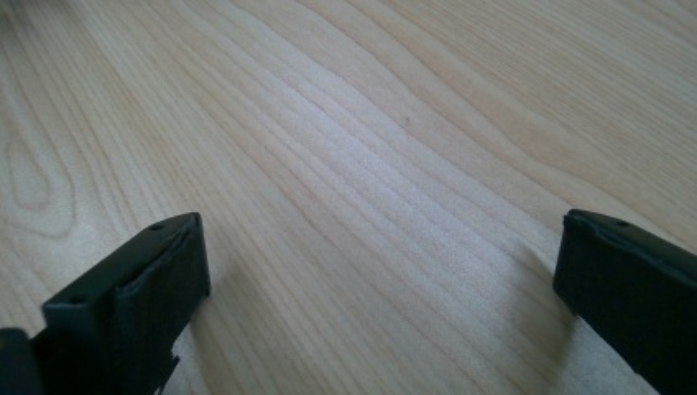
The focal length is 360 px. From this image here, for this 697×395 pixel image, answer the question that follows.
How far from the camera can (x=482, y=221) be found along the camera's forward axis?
0.349 feet

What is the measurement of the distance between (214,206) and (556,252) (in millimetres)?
101

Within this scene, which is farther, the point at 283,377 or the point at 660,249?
the point at 283,377

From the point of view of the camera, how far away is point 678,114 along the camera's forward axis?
12.5 cm

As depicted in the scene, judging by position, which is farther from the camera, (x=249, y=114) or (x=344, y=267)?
(x=249, y=114)

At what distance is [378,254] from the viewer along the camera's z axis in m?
0.10

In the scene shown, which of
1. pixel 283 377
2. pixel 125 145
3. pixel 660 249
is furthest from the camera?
pixel 125 145

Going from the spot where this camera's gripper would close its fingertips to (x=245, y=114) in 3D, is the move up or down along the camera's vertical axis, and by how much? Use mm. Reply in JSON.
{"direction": "up", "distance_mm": 35}

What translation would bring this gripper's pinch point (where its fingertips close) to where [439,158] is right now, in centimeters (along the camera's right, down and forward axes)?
(2.1, -1.9, 0.3)

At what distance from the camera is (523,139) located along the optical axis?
4.71 inches

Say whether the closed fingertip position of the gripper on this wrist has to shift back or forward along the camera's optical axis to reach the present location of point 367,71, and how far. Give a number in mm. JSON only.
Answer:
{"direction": "forward", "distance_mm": 20}

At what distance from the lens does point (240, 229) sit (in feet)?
0.34

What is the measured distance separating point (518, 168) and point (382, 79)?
5.6 cm

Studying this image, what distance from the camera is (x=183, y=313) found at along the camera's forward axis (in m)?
0.07

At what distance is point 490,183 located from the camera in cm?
11.2

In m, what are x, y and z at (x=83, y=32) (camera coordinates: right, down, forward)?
(-0.105, -0.065, 0.141)

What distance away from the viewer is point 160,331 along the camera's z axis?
0.06 meters

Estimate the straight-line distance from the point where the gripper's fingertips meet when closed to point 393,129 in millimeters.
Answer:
31

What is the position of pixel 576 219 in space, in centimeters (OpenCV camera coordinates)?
(5.1, 0.5, 7.9)

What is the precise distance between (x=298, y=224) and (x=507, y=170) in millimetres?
68

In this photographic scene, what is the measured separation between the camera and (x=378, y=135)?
0.12m

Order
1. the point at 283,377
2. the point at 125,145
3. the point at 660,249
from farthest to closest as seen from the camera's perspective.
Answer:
the point at 125,145, the point at 283,377, the point at 660,249

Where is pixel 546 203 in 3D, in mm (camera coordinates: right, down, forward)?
(61, 2, 109)

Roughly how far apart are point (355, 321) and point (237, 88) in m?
0.09

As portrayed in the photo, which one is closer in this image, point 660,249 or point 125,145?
point 660,249

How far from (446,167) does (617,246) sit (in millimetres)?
54

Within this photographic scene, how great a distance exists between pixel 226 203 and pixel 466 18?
0.394ft
